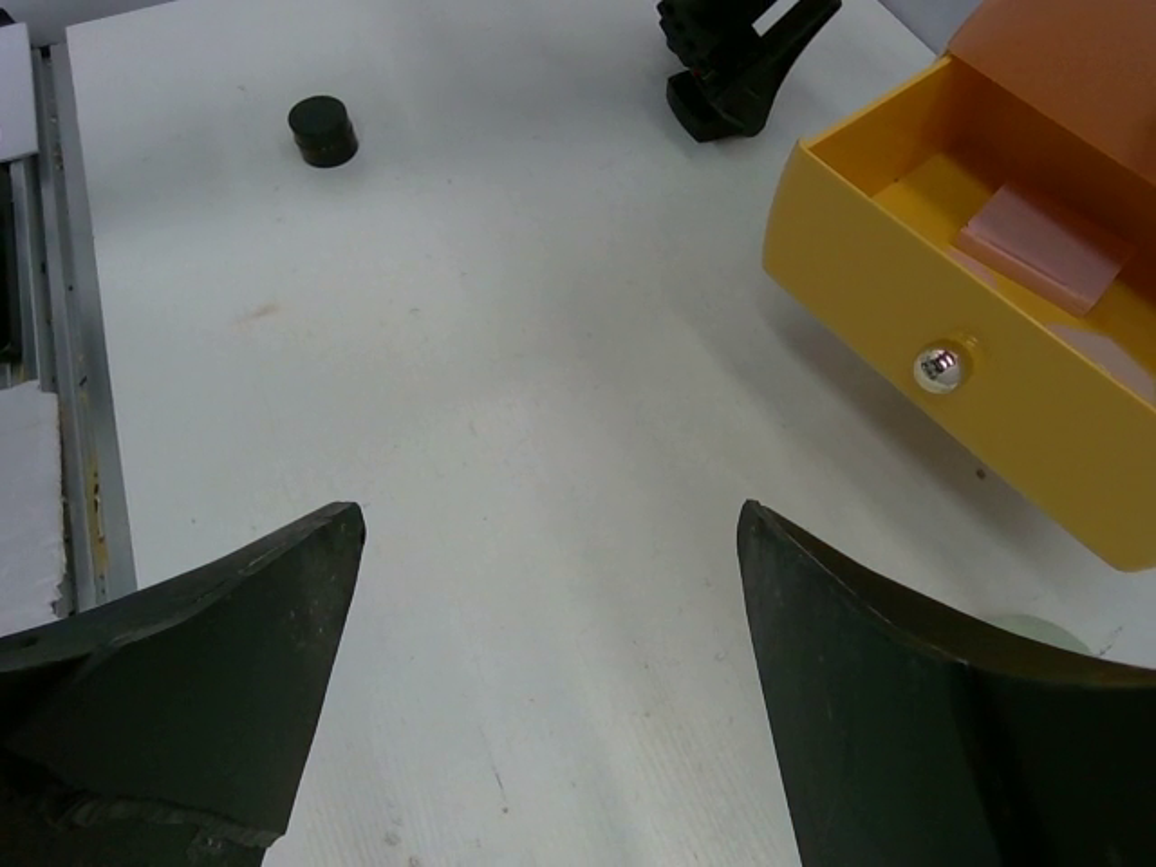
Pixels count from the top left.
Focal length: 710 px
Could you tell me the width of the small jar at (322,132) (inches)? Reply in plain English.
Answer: The width of the small jar at (322,132) is 1.7 in.
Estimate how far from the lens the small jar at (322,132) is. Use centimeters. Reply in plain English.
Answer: The camera sees the small jar at (322,132) at a depth of 53.1 cm.
